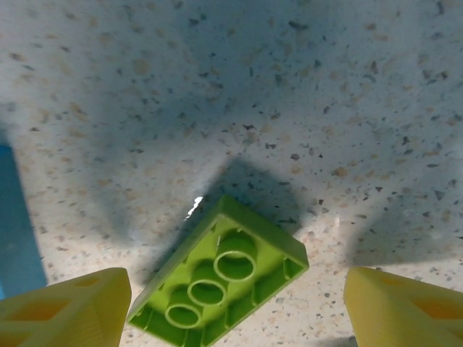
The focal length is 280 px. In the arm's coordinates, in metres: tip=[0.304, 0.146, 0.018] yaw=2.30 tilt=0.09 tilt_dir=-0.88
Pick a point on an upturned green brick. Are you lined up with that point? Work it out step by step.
Upturned green brick: at (221, 278)
Going straight down, the gripper lands at: (236, 281)
Offset right in the picture ≈ -0.005 m
Offset up in the picture ≈ 0.002 m
Picture right, in the arm's axes = (cos(yaw), sin(yaw)) = (cos(2.30), sin(2.30)) = (-0.666, 0.746)
Picture up, in the arm's axes = (-sin(yaw), cos(yaw)) = (-0.746, -0.666)
Move = offset right × picture right + offset up × picture up = -0.005 × (-0.666, 0.746) + 0.002 × (-0.746, -0.666) = (0.002, -0.005) m
Target = tip + move = (0.304, 0.146) + (0.002, -0.005) = (0.306, 0.141) m
Length of the move = √(0.002² + (-0.005)²) = 0.005 m
Lined up (within 0.02 m)? 0.005 < 0.02, so yes
